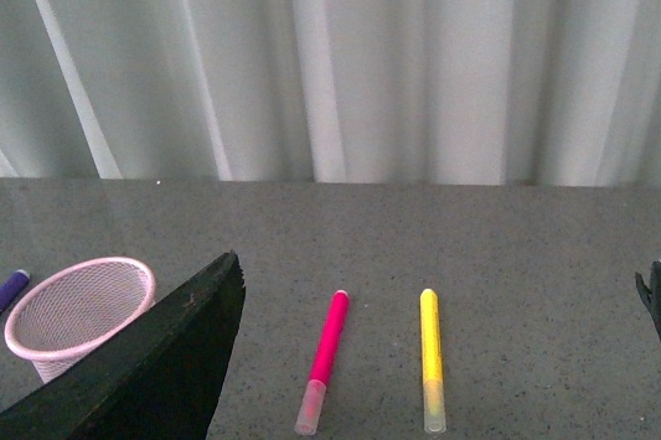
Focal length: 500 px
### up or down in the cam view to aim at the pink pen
down

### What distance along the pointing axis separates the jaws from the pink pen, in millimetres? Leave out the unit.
227

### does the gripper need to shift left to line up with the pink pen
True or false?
True

